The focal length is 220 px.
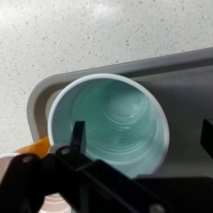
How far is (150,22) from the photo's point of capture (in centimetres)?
25.1

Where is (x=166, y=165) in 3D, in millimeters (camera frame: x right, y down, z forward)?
(78, 77, 283)

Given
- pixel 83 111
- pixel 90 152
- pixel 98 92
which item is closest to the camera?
pixel 90 152

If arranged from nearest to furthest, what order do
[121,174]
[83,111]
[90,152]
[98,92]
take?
[121,174]
[90,152]
[83,111]
[98,92]

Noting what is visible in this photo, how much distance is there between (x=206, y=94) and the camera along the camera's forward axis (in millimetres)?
255

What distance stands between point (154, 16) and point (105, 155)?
0.164 m

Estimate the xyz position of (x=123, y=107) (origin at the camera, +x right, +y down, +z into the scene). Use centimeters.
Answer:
(2.2, 0.1, 27.4)

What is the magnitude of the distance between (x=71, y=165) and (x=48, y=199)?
6.31 inches

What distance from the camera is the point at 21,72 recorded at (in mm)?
296

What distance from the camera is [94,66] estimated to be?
275 millimetres

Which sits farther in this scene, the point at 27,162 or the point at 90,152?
the point at 90,152

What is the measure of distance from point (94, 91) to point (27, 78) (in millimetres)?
102

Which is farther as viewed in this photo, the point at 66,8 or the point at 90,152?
the point at 66,8

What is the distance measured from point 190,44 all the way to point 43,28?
180mm

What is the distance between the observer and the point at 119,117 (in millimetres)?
275

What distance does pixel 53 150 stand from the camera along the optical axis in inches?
4.71

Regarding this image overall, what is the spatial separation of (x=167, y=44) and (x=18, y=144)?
0.824 ft

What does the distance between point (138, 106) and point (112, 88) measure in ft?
0.126

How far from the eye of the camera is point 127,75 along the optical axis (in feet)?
0.869

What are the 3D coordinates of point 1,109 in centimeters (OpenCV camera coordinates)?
(-15.4, 0.5, 31.6)

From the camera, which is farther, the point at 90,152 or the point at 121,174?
the point at 90,152

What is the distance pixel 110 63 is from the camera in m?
0.271

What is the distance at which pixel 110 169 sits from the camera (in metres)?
0.094
